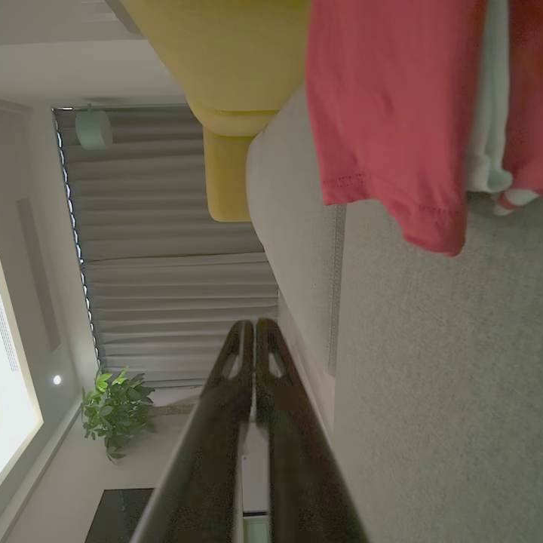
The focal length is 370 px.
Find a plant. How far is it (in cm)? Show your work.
Position in the image: (118, 402)
Endpoints: (86, 436), (146, 387)
Apparent size = √((146 − 86)² + (436 − 387)²) = 77 px
Real size ≈ 70.2 cm
Depth = focal length × real size ÷ apparent size = 370 × 70.2 ÷ 77 = 337.3 cm
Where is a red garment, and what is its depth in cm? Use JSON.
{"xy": [392, 47], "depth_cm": 15.1}
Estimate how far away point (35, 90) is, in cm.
251.5
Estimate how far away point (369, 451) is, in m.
0.297
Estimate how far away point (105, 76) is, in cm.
215.2
